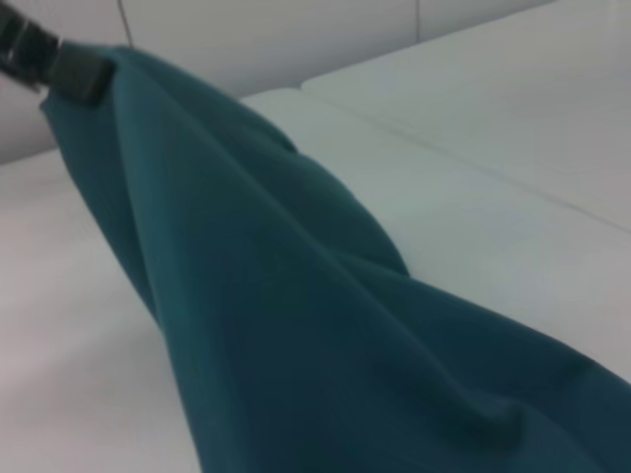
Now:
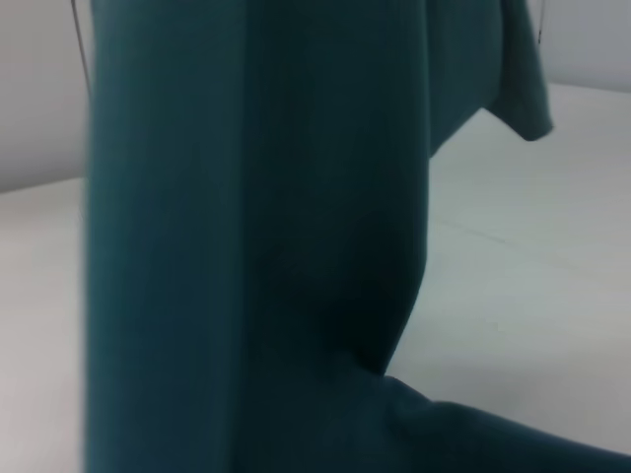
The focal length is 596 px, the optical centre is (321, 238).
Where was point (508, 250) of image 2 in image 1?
[573, 213]
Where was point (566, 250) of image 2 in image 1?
out of view
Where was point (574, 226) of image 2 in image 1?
out of view
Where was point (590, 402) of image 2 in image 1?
out of view
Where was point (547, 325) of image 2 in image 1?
[611, 313]
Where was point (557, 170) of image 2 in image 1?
out of view
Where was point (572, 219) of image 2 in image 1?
out of view
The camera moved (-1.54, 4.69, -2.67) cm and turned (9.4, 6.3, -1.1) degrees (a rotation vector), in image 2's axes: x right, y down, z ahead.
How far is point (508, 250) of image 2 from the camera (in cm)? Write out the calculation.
Match in image 1: (573, 213)
Lens distortion: small
Without the rotation = (573, 213) rotated by (-9.4, -6.3, 1.1) degrees = (500, 314)
Shift in y = 314 - 250 = 64 px
Pixels from centre = 314 - 238 = 76 px
Depth = (focal length · move down - pixels from centre · move ahead) / shift = (596 · 4.69 - 76 · (-2.67)) / 64 = (2795.24 - (-202.92)) / 64 = 2998.16 / 64 = 46.8 cm
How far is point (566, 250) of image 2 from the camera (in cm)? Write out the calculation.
Match in image 1: out of view, so can't triangulate
Estimated depth ≈ 46.3 cm
